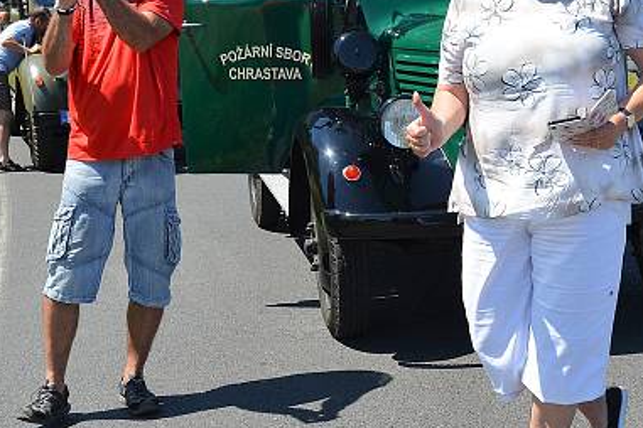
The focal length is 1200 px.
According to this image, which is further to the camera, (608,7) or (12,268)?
(12,268)

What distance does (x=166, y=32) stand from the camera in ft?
14.9

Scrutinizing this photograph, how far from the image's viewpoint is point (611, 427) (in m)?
3.90

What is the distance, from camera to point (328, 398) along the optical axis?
16.6ft

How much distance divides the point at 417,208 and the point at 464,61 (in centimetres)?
175

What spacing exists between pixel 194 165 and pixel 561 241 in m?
3.63

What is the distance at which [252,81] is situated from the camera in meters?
6.67

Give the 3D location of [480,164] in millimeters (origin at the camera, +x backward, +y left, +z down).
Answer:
(-3571, -474, -149)

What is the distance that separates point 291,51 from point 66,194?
223 centimetres

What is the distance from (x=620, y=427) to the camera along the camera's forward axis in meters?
3.89

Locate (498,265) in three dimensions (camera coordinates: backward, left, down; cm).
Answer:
(-357, -53, 15)

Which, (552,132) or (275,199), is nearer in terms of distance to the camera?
(552,132)

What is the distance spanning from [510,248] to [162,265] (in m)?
1.78

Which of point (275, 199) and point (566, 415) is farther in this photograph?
point (275, 199)

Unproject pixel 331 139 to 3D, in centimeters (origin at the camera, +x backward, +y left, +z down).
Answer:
(-564, -5, -35)

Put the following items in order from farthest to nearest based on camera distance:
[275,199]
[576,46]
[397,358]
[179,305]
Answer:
[275,199] > [179,305] > [397,358] > [576,46]

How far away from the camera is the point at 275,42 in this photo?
21.7ft

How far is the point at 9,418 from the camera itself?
492 cm

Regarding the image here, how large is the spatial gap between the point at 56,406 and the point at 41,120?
330 inches

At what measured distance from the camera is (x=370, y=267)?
18.6 ft

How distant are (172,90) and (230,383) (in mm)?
1375

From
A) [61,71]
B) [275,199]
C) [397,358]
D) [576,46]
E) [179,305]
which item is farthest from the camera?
[275,199]

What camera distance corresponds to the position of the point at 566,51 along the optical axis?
3.37 metres
